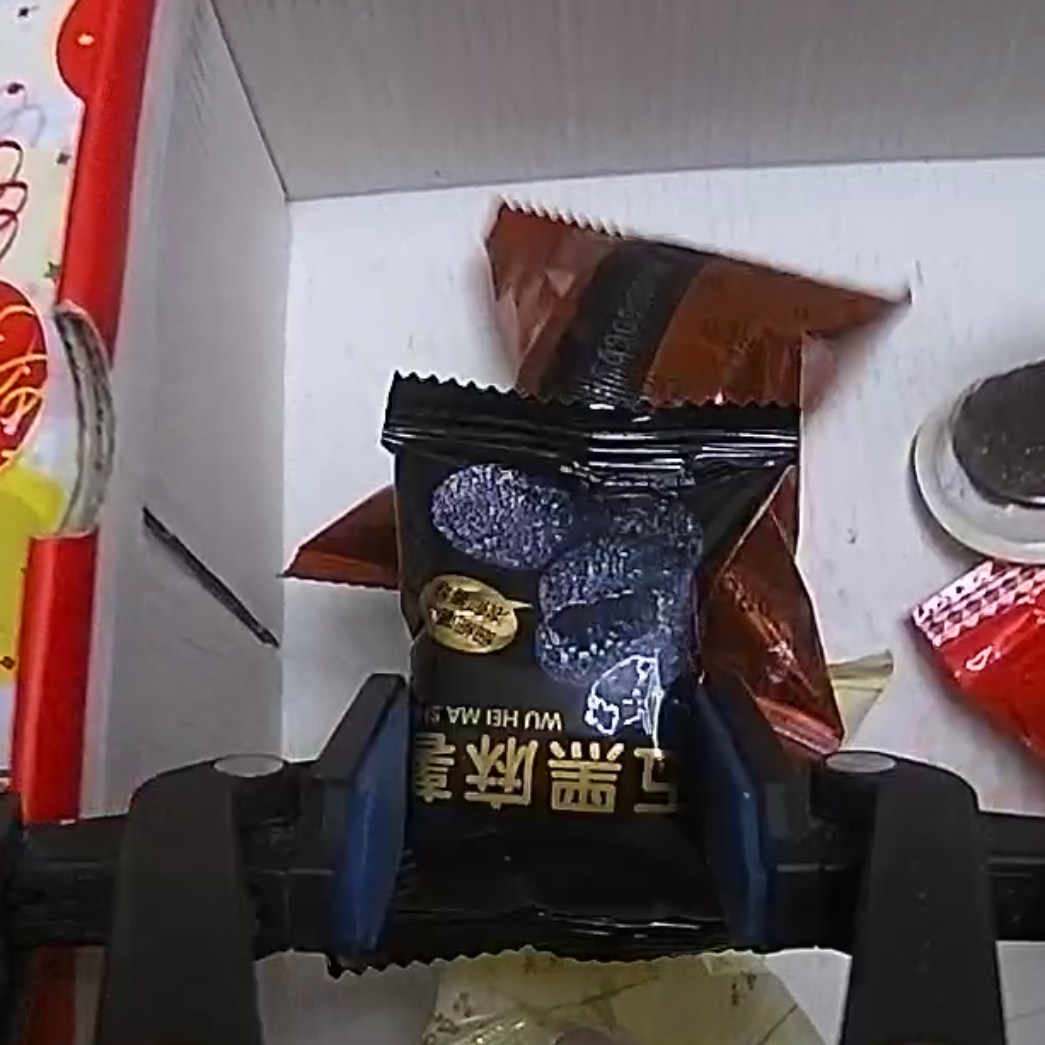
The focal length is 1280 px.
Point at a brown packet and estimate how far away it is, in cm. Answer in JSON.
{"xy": [609, 316], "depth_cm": 20.0}
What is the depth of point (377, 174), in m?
0.267
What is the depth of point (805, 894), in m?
0.099
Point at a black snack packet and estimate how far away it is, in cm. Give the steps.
Position in the image: (570, 539)
Edges: (548, 939), (593, 404)
Apparent size = sqrt((593 - 548)^2 + (939 - 404)^2) = 537 px
Actual size: about 6.6 cm
Distance = focal length * actual size / apparent size = 1280 * 6.6 / 537 = 15.7 cm
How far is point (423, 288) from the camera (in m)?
0.266
